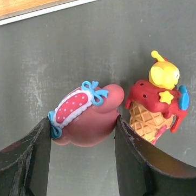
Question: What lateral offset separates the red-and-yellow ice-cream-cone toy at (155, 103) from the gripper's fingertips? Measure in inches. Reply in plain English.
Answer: The arm's lateral step to align the jaws with the red-and-yellow ice-cream-cone toy at (155, 103) is 1.8 inches right.

